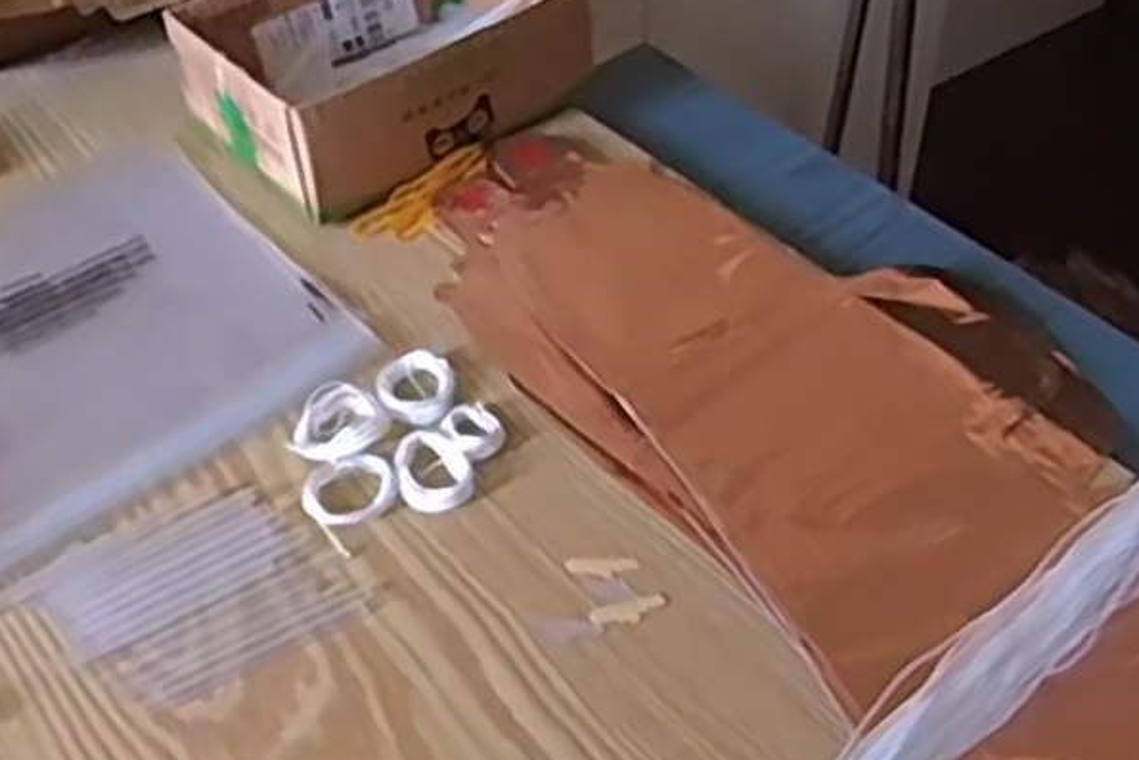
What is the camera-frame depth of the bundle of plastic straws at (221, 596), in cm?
48.6
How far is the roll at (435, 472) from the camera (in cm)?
52.1
